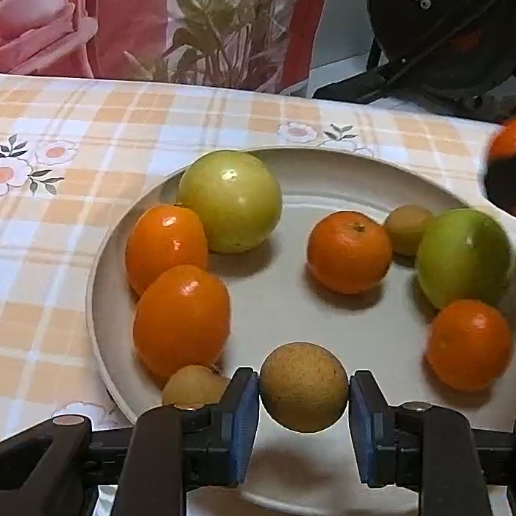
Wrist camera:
I'm curious, is the tangerine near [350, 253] narrower than 2 cm?
no
The tangerine is fixed in place; which horizontal direction should the apple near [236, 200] be shifted to reach it?
right
Seen in the photo, is the plate near [379, 330] positioned left or right of the apple?
right
in the image, relative to the plate near [379, 330], is the green fruit near [465, 253] left or right?
right
is the apple down or up from the plate near [379, 330] in the frame
up
